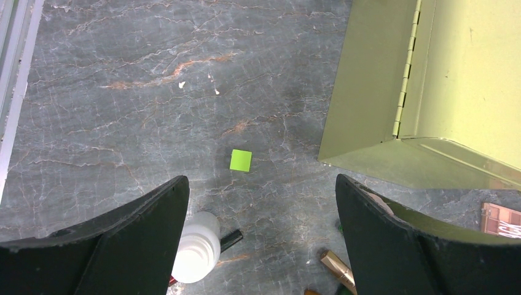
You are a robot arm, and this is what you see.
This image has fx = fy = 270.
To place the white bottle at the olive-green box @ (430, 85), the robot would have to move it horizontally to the right in the image.
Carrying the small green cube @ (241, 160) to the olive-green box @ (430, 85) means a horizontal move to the right in the frame.
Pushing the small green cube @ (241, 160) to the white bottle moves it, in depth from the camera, closer
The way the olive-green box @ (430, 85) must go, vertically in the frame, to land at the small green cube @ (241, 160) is down.
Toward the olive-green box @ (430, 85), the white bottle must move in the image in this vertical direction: up.
